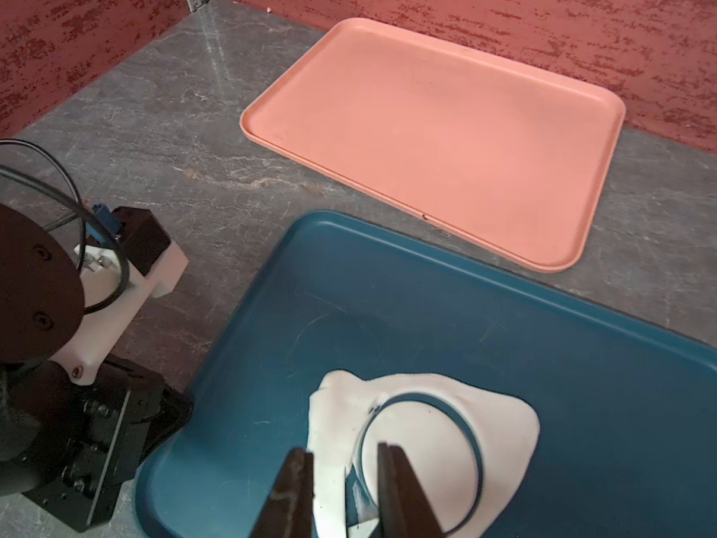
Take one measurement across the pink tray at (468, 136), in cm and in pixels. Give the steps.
Real size ≈ 38.5 cm
Edges: (270, 86), (601, 189)
Apparent size = √((601 − 270)² + (189 − 86)²) = 347 px
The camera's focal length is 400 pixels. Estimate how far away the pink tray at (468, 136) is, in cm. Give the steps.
Depth = focal length × real size / apparent size = 400 × 38.5 / 347 = 44.4 cm
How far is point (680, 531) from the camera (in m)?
0.246
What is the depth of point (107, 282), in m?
0.216
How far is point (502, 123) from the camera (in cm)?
45.7
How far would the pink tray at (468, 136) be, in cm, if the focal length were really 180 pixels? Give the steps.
Depth = focal length × real size / apparent size = 180 × 38.5 / 347 = 20.0 cm
